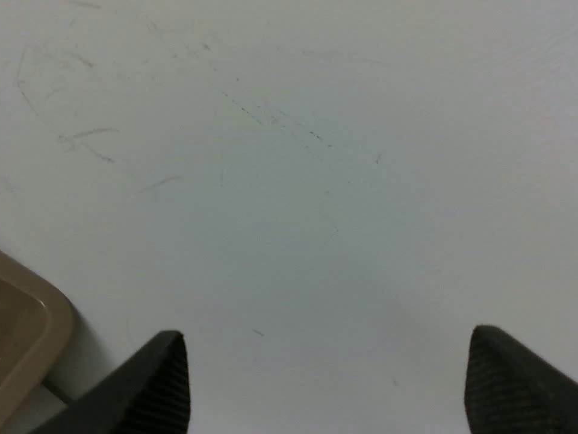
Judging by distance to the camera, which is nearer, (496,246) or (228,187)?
(496,246)

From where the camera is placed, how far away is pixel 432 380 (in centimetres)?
24.3

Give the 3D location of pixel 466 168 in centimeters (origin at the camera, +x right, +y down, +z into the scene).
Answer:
(6.3, -1.7, 19.1)

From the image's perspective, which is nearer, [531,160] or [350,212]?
[531,160]

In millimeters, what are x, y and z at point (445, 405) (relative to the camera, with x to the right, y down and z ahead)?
(72, 86, 247)

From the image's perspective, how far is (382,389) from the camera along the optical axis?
25.8cm

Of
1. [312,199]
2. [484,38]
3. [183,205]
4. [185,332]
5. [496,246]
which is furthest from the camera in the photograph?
[185,332]

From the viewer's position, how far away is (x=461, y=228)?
20.2 centimetres

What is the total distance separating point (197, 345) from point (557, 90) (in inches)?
8.56

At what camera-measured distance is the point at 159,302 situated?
0.970 ft

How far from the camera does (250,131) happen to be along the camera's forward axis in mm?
222

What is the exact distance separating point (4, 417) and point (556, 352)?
0.826ft

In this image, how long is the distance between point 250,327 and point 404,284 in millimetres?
88

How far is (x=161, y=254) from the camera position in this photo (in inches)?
10.90

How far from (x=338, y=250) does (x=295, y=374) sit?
0.275 ft

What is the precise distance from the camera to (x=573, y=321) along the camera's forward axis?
0.655 feet

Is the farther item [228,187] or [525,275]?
[228,187]

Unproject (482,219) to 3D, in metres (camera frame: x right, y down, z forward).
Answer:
(0.071, 0.001, 0.197)

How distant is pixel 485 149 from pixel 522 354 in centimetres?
10.3

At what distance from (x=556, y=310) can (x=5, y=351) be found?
0.979 feet

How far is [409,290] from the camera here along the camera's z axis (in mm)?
224

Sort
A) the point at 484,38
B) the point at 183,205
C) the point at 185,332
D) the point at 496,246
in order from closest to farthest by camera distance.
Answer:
1. the point at 484,38
2. the point at 496,246
3. the point at 183,205
4. the point at 185,332

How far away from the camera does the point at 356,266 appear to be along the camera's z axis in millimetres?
230
